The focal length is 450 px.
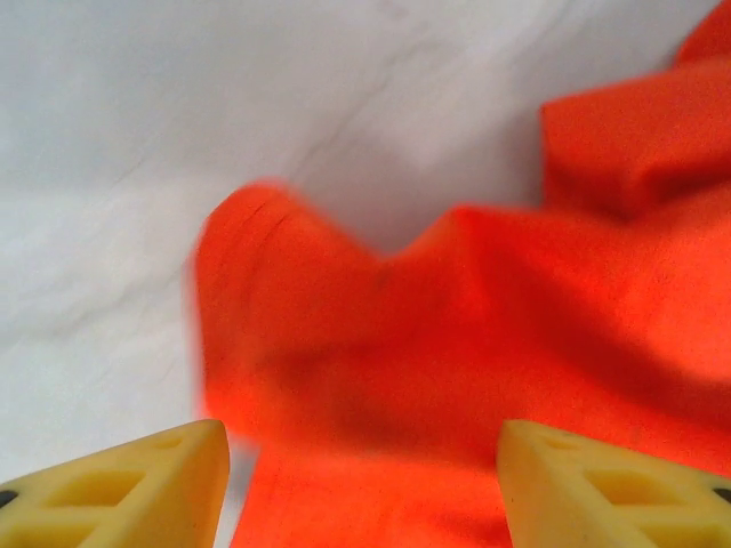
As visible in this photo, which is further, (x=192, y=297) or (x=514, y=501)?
(x=192, y=297)

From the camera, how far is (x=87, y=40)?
14.5cm

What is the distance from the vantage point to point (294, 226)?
0.15 m

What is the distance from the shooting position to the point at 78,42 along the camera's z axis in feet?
0.48

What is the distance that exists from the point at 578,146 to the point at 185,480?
13.2 cm

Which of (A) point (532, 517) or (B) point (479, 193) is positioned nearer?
(A) point (532, 517)

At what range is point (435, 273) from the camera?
5.50 inches

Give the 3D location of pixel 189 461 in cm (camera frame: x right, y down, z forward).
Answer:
(-2.9, 3.1, 7.5)

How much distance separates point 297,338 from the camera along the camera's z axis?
0.473 ft

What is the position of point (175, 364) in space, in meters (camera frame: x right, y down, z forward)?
(-0.071, 0.034, 0.172)

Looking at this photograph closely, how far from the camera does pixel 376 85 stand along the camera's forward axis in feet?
0.49

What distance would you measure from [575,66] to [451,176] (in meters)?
0.05

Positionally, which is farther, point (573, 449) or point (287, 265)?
point (287, 265)

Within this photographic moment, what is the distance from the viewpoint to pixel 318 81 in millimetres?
148

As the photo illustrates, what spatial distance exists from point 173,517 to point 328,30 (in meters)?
0.14

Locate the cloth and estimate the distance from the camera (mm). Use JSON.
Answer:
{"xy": [377, 502], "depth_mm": 175}

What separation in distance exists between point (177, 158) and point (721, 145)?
0.523 feet

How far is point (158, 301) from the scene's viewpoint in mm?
166
